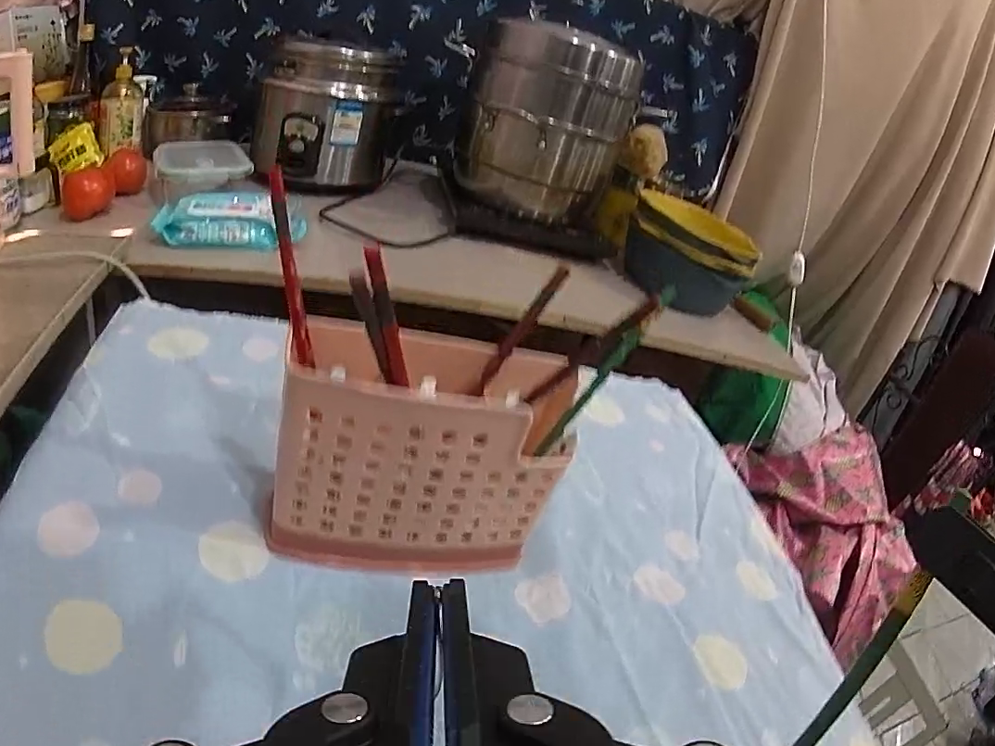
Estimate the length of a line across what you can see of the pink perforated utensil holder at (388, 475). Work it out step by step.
Actual size ~ 17.8 cm
Edges: (279, 436), (567, 466)
Apparent size = sqrt((567 - 279)**2 + (466 - 436)**2) = 290 px
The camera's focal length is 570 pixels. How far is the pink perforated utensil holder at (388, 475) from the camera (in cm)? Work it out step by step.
Distance from the camera = focal length * actual size / apparent size = 570 * 17.8 / 290 = 35.0 cm
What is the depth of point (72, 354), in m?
0.530
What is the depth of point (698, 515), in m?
0.518
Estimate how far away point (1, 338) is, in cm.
39.8
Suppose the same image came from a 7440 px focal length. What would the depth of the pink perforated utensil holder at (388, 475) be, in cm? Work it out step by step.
Distance from the camera = focal length * actual size / apparent size = 7440 * 17.8 / 290 = 456.7 cm
